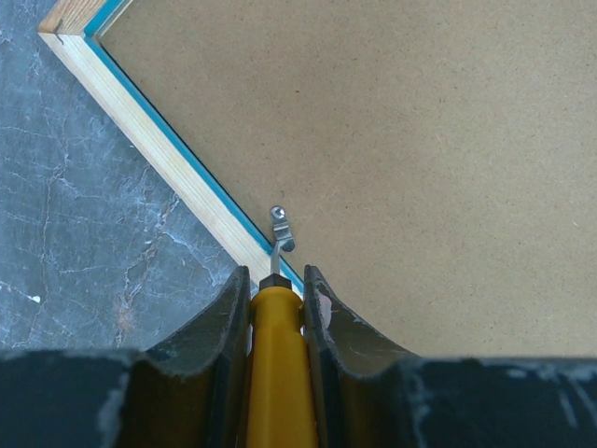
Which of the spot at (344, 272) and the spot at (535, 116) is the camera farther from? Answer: It would be the spot at (344, 272).
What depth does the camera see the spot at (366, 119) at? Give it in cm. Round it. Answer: I'd estimate 18 cm.
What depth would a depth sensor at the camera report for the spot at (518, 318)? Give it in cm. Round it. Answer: It's 19 cm away.
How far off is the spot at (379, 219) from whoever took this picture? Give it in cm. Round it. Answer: The camera is 19 cm from the spot at (379, 219).
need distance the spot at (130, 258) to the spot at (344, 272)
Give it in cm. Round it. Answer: They're about 12 cm apart.
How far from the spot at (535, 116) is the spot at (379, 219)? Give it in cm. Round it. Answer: About 8 cm apart.
